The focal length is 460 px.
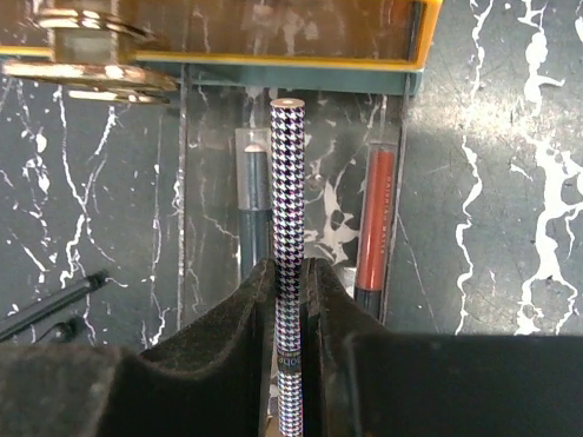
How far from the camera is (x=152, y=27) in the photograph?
0.118 metres

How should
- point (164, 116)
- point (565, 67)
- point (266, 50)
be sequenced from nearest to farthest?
point (266, 50) < point (565, 67) < point (164, 116)

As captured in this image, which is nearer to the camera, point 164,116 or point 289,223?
point 289,223

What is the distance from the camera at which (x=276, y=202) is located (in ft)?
0.461

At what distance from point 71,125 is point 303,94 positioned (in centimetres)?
12.7

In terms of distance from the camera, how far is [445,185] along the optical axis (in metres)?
0.210

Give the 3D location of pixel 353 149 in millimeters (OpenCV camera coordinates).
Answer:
(30, -33, 218)

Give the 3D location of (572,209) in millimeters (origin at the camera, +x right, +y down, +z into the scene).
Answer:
(125, -4, 199)

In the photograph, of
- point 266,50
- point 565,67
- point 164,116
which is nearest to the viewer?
point 266,50

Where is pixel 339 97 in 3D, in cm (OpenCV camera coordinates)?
(2.3, -5.7, 21.5)

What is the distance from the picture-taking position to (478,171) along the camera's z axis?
0.675ft

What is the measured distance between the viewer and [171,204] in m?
0.244

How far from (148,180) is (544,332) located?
0.210 m

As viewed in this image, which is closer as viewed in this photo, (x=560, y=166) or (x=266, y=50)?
(x=266, y=50)

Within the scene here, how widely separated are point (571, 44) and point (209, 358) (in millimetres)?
201

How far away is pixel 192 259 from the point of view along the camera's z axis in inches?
9.69

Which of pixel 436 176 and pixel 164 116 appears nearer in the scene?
pixel 436 176

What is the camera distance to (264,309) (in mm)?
107

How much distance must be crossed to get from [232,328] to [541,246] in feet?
0.561

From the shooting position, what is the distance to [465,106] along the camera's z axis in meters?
0.203

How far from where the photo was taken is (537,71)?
0.194 metres

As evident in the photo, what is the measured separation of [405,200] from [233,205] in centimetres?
8.5
